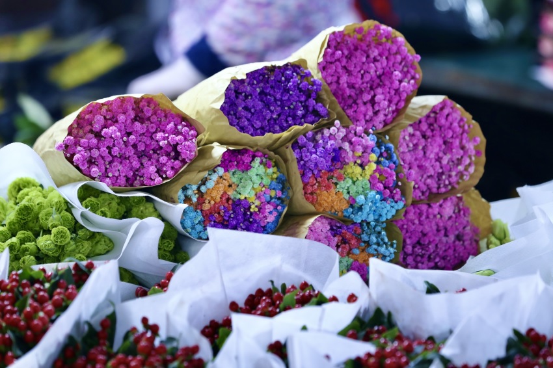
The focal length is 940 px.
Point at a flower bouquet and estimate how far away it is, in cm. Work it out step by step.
Position in the image: (120, 142)
Endpoints: (37, 151), (202, 132)
Span in pixels = √((202 - 37)² + (151 - 132)²) = 166 px
True span ≈ 20.0 cm
Depth = focal length × true span / span in pixels = 940 × 20.0 / 166 = 113.3 cm
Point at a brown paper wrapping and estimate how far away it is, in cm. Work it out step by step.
Position in the image: (61, 131)
Endpoints: (43, 158), (188, 116)
Span in pixels = √((188 - 43)² + (158 - 116)²) = 151 px
True span ≈ 18.5 cm
Depth = focal length × true span / span in pixels = 940 × 18.5 / 151 = 115.2 cm
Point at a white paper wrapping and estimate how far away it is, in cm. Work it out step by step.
Position in the image: (250, 273)
Endpoints: (168, 289), (336, 259)
Span in pixels = √((336 - 168)² + (289 - 259)²) = 171 px
True span ≈ 19.2 cm
Depth = focal length × true span / span in pixels = 940 × 19.2 / 171 = 105.5 cm
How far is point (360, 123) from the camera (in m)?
1.23
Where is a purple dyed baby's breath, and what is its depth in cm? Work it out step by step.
Position in the image: (272, 101)
Endpoints: (220, 108), (321, 89)
Span in pixels = √((321 - 220)² + (108 - 89)²) = 103 px
True span ≈ 12.8 cm
Depth = focal length × true span / span in pixels = 940 × 12.8 / 103 = 116.8 cm
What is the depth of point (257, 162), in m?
1.16
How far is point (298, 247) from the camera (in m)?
1.09
